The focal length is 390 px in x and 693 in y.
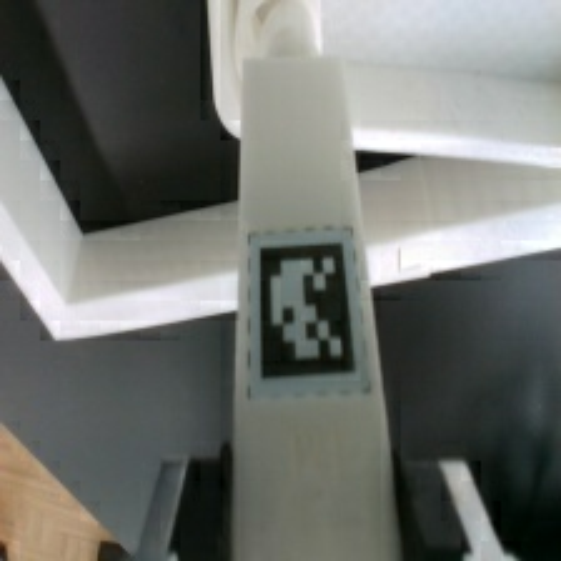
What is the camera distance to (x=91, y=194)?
0.229 metres

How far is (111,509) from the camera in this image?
1.526 ft

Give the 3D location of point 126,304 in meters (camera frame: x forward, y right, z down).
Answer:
(0.225, -0.090, 0.009)

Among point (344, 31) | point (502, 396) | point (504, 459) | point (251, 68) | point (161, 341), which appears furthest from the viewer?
point (504, 459)

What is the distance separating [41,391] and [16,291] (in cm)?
8.6

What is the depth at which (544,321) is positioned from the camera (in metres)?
0.277

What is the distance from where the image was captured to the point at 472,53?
0.583ft

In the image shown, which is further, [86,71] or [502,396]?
[502,396]

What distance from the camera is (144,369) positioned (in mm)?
317

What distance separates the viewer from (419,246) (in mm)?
200

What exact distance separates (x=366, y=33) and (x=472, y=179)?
0.066 meters

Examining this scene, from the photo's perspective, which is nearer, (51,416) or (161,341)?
(161,341)

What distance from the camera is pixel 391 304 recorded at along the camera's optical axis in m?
0.271

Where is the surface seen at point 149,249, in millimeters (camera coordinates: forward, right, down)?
(230, -79, -9)

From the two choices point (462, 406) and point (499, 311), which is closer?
point (499, 311)

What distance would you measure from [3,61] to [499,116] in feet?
0.783

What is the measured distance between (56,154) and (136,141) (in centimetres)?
4.6

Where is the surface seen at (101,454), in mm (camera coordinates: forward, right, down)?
(393, -181, 99)

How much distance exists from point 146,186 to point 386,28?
0.138 m

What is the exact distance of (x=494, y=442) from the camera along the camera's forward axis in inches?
14.40

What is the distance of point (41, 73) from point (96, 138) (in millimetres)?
29

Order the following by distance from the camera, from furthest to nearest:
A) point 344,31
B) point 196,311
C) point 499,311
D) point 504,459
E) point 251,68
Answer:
point 504,459, point 499,311, point 196,311, point 344,31, point 251,68

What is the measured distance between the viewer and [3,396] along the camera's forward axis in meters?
0.343
